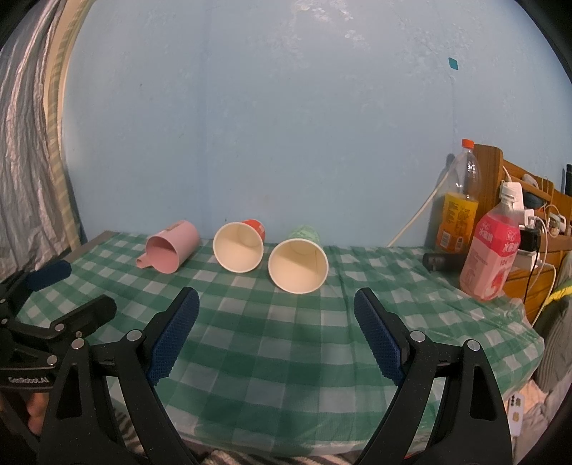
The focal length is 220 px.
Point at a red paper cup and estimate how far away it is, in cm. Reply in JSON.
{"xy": [240, 247], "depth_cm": 40.2}
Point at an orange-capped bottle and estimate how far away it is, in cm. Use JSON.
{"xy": [461, 200], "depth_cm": 32.6}
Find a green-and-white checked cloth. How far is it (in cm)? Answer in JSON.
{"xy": [272, 343], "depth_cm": 22.9}
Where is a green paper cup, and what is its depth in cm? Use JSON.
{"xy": [299, 265], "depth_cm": 35.7}
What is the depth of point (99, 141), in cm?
41.5
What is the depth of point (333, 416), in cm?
14.1
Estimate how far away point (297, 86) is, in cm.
35.4
